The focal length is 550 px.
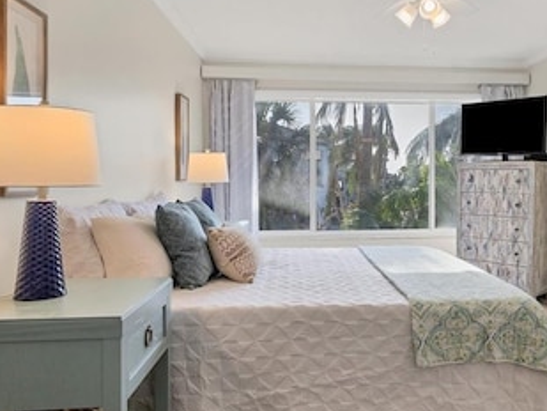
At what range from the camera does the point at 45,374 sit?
5.36ft

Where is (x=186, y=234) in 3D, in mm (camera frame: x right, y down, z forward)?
(-401, 139, 2769)

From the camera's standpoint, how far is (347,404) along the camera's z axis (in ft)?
7.75

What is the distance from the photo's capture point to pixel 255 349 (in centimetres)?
236

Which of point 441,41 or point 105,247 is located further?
point 441,41

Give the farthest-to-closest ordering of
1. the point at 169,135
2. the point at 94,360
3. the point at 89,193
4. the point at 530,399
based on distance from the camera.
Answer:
the point at 169,135, the point at 89,193, the point at 530,399, the point at 94,360

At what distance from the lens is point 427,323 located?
7.52 feet

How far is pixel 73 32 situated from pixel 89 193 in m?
0.76

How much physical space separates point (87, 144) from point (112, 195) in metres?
1.49

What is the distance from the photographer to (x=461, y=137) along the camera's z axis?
5.66m

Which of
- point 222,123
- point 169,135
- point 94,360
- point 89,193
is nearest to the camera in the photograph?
point 94,360

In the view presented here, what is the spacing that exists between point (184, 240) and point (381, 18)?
255 cm

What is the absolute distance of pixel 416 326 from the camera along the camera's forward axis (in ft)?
7.52

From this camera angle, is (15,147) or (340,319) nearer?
(15,147)

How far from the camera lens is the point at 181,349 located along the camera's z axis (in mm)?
2383

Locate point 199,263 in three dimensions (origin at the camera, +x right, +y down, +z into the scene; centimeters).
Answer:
(-34, 28, 276)

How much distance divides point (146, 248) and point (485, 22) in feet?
10.8

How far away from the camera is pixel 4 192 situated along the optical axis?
6.85 ft

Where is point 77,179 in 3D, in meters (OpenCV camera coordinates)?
(-0.56, -0.08, 1.73)

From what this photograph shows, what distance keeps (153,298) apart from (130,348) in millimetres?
266

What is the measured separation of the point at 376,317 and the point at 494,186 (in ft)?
11.2

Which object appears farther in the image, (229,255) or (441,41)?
(441,41)

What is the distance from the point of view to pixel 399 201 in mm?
6260
